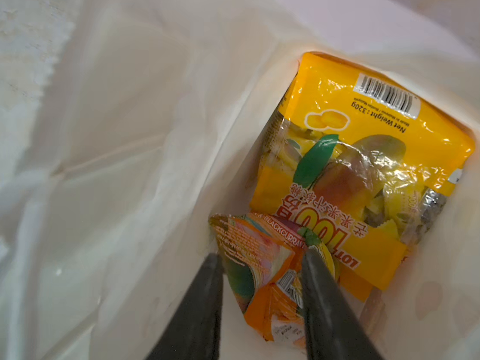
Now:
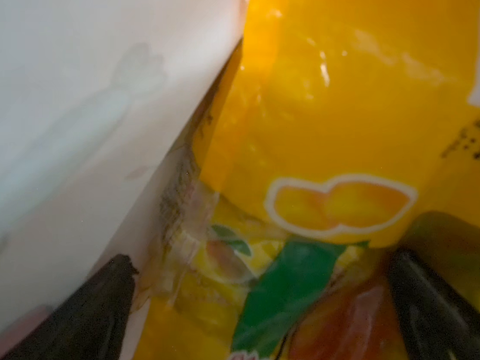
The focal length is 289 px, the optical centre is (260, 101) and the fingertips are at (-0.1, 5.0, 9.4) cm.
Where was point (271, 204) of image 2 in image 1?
[306, 121]
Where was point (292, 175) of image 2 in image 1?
[312, 111]
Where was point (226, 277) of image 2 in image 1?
[291, 158]
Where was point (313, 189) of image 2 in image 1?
[318, 114]
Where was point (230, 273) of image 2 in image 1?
[292, 156]
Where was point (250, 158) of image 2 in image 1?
[299, 107]
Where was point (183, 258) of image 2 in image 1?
[275, 152]
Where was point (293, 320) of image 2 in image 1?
[315, 179]
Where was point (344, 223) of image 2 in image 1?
[329, 126]
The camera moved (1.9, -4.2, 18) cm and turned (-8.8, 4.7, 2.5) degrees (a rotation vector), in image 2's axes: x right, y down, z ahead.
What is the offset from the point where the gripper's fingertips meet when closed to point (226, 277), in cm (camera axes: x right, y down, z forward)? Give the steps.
Same point in image 1: (291, 158)
Lens distortion: small
Without the rotation = (291, 158) rotated by (8.8, -4.7, -2.5) degrees = (268, 112)
Shift in y = 112 - 277 = -165 px
Pixels from centre = 112 - 101 = 11 px
Depth = (focal length × move down - pixels from centre × move ahead) / shift = (289 × (-4.2) - 11 × 18) / (-165) = (-1213.8 - 198) / (-165) = -1411.8 / (-165) = 8.6 cm
Right of the camera ≈ -1.0 cm
Down from the camera ≈ 4.9 cm
From the fingertips = (right, down, depth) - fingertips = (-1.0, 4.9, 8.6) - (-0.1, 5.0, 9.4) = (-0.9, -0.1, -0.8) cm
Between the fingers? yes
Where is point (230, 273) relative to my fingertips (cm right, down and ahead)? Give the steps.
Same point in image 1: (292, 156)
Lens distortion: small
Without the rotation = (292, 156) rotated by (8.8, -4.7, -2.5) degrees = (269, 110)
Shift in y = 110 - 273 = -163 px
Pixels from centre = 110 - 101 = 9 px
Depth = (focal length × move down - pixels from centre × move ahead) / shift = (289 × (-4.2) - 9 × 18) / (-163) = (-1213.8 - 162) / (-163) = -1375.8 / (-163) = 8.4 cm
Right of the camera ≈ -0.9 cm
Down from the camera ≈ 4.7 cm
From the fingertips = (right, down, depth) - fingertips = (-0.9, 4.7, 8.4) - (-0.1, 5.0, 9.4) = (-0.8, -0.3, -1.0) cm
Between the fingers? yes
